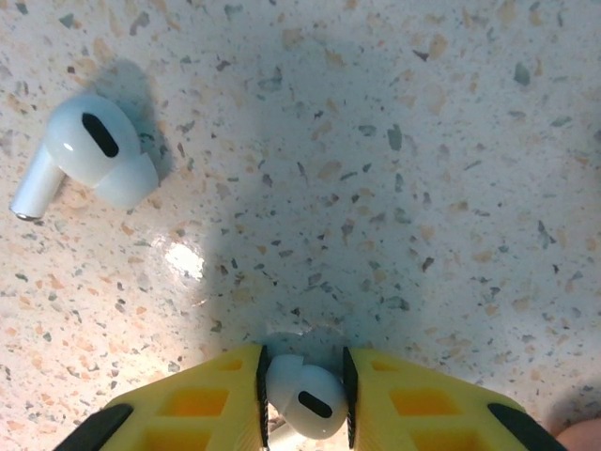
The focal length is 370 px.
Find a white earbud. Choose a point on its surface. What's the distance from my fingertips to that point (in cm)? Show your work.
Where the fingertips would meet: pixel (307, 365), depth ≈ 9.3 cm
White earbud: pixel (305, 394), depth ≈ 8.3 cm
Forward = object depth − fingertip depth = 8.3 − 9.3 = -1.0 cm
Right of the fingertips ≈ -0.1 cm
Down from the fingertips ≈ 0.3 cm
Total distance = √(forward² + right² + down²) = √((-1.0)² + (-0.1)² + 0.3²) = 1.0 cm
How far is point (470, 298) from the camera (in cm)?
8.6
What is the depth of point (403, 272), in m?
0.085
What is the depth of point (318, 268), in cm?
8.5
